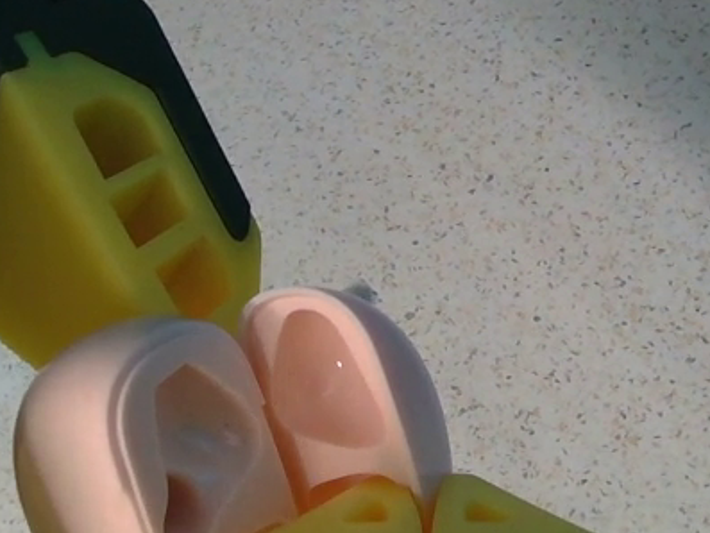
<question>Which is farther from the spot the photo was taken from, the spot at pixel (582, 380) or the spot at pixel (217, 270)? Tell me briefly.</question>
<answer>Looks like the spot at pixel (582, 380).</answer>
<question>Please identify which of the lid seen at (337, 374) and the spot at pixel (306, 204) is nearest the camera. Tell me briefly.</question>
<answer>The lid seen at (337, 374) is nearer the lens.</answer>
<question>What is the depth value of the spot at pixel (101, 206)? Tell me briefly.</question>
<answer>About 9.2cm from the camera.</answer>
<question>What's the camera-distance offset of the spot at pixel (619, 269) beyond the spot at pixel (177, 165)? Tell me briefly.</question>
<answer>Close to 22.8cm.</answer>
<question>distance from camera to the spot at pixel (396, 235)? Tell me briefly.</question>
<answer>Depth: 37.0cm.</answer>
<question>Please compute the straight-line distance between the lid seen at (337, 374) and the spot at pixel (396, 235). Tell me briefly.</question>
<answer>Somewhere around 28.6cm.</answer>
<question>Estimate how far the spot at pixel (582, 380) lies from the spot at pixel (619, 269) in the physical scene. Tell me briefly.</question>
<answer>~5.7cm</answer>
